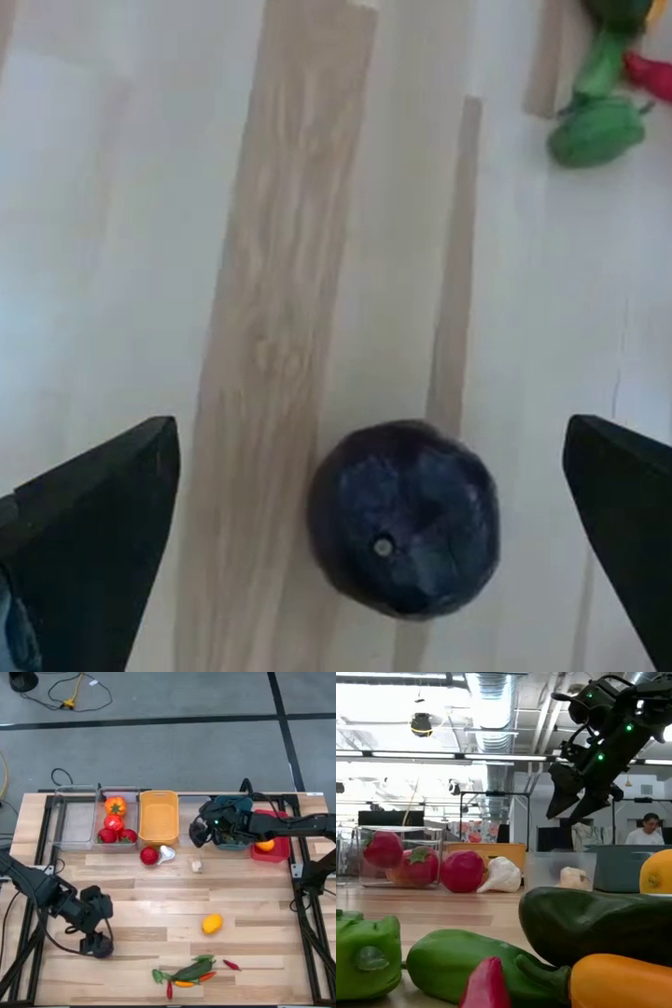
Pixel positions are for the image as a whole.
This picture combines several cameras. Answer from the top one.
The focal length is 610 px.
The separation between the fingertips and the dark purple ball at (402, 518) measures 8.9 cm.
